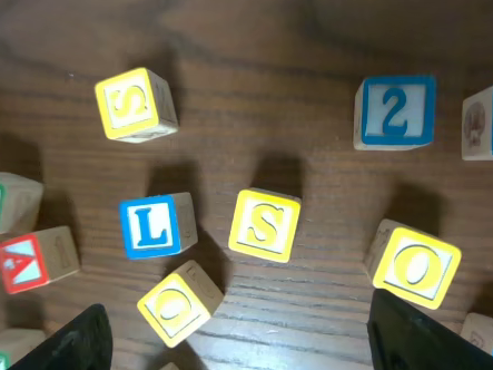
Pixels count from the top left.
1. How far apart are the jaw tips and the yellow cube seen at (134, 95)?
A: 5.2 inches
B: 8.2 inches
A
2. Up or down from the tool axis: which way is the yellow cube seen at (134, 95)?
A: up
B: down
A
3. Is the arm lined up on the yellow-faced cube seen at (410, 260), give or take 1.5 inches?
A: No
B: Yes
A
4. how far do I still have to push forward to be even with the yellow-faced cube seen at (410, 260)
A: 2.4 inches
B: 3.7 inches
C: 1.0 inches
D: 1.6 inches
A
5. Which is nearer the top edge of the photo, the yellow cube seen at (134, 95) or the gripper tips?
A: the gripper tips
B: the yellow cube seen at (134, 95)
B
